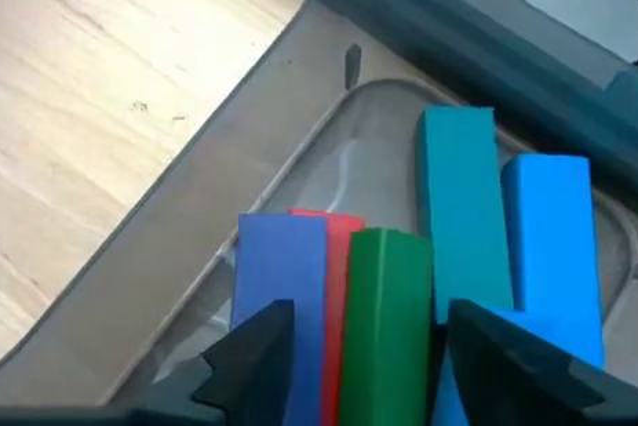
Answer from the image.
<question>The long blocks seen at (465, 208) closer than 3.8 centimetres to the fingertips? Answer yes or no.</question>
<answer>No.</answer>
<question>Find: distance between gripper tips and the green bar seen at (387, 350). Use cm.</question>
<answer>1 centimetre.</answer>
